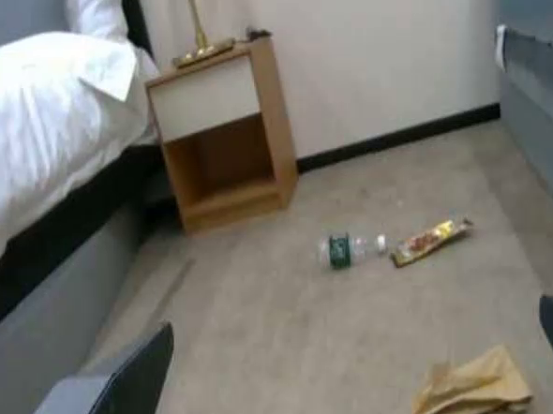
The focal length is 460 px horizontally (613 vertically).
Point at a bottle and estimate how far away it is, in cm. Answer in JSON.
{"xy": [341, 250], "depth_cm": 119.0}
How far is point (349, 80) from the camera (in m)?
1.825
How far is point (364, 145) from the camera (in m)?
1.900
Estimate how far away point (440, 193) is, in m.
1.409
